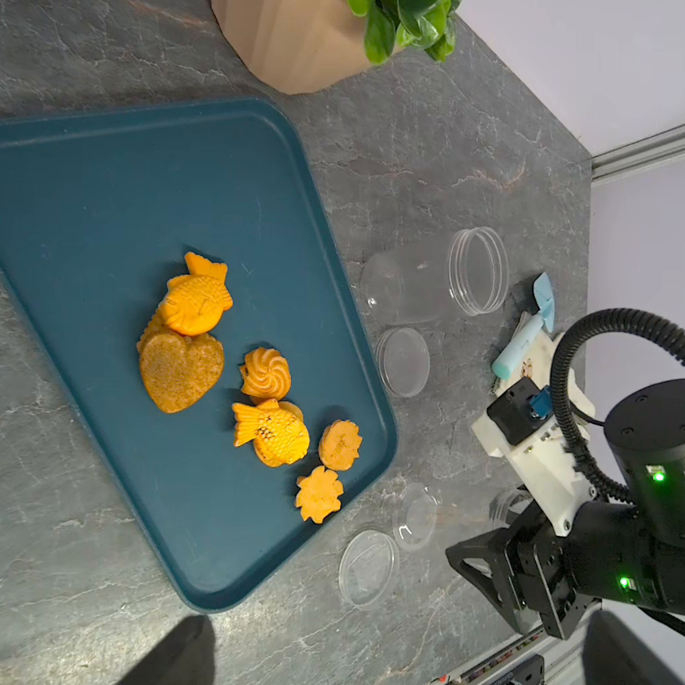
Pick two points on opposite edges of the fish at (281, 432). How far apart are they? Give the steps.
Real size ≈ 5.2 cm
Opposite edges: (235, 435), (308, 431)
Size in the image = √((308 − 235)² + (435 − 431)²) = 73 px
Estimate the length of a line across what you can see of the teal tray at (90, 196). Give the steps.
Real size ≈ 21.7 cm
Opposite edges: (66, 390), (332, 239)
Size in the image = √((332 − 66)² + (390 − 239)²) = 306 px
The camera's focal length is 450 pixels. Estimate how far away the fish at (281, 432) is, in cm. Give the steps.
Distance from the camera = focal length × real size / size in the image = 450 × 5.2 / 73 = 32.1 cm
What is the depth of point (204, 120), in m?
0.313
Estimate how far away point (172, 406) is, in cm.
28.9
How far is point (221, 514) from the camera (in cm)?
32.2
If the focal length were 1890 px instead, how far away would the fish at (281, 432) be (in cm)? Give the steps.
Distance from the camera = focal length × real size / size in the image = 1890 × 5.2 / 73 = 134.6 cm
